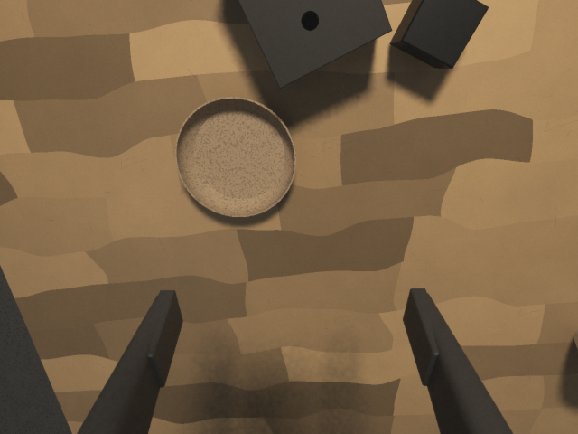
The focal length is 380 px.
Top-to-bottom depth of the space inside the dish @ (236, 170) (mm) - 15 millimetres
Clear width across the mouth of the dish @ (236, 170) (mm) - 81 millimetres
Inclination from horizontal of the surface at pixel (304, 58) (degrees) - 0°
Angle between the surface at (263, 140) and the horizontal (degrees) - 0°
